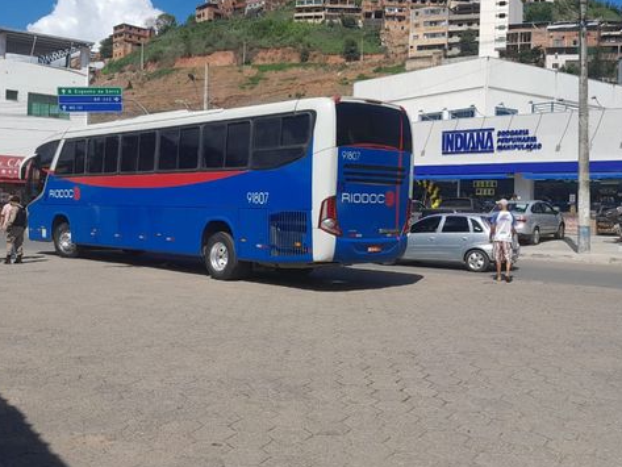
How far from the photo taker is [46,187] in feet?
65.7

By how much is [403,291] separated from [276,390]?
769 centimetres

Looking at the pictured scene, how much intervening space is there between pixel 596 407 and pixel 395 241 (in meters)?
8.24

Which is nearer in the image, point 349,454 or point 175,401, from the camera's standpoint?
point 349,454

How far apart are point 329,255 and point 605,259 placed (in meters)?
13.5

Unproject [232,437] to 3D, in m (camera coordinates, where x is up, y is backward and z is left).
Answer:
(-1.41, -5.20, 0.55)

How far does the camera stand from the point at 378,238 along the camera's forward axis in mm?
14005

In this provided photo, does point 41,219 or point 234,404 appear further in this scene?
point 41,219

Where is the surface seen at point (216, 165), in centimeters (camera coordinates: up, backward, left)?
(138, -1506, 192)

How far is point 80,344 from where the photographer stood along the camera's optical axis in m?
8.12

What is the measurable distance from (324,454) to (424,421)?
1098mm

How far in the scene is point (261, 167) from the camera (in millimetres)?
14098

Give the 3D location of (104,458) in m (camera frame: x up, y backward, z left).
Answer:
(-1.43, -4.75, 1.31)

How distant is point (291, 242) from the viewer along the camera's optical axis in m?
13.5

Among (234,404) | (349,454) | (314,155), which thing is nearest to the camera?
(349,454)

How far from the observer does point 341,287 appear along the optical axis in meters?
14.8

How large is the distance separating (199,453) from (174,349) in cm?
321

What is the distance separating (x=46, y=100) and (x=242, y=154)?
38.7 meters

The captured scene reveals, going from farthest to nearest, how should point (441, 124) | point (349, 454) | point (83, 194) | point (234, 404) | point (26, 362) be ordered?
point (441, 124) → point (83, 194) → point (26, 362) → point (234, 404) → point (349, 454)

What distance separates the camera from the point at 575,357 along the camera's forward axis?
814 centimetres

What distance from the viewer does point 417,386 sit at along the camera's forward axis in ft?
22.2

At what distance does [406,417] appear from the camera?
19.0 ft

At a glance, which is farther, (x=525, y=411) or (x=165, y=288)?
(x=165, y=288)
